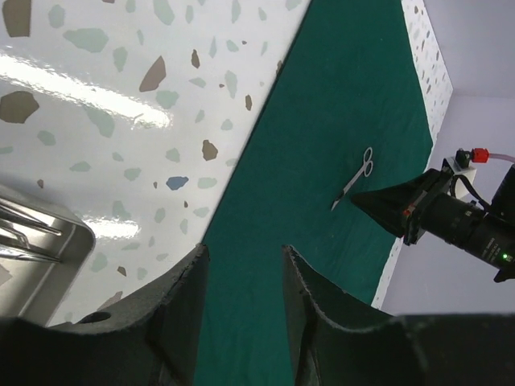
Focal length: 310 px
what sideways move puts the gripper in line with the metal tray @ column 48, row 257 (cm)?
11.8 left
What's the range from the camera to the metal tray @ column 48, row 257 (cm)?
18.3
